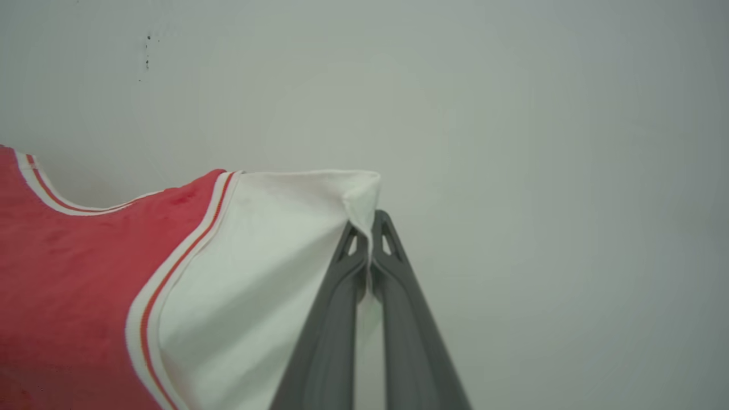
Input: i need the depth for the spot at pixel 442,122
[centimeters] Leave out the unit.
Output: 35.5
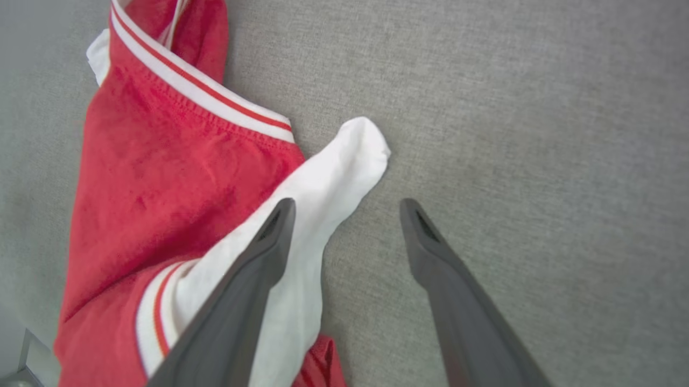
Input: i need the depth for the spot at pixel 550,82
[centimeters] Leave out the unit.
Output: 12.6
